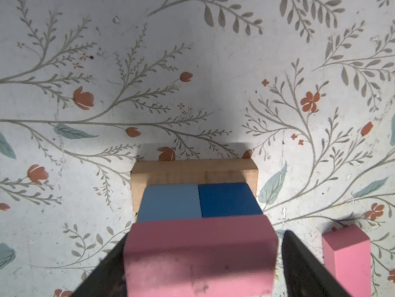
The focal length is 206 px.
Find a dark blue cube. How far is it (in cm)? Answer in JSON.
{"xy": [228, 199], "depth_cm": 10.9}
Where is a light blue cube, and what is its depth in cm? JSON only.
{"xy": [169, 202], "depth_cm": 10.4}
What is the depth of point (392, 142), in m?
0.148
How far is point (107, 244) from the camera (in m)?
0.143
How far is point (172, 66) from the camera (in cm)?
11.7
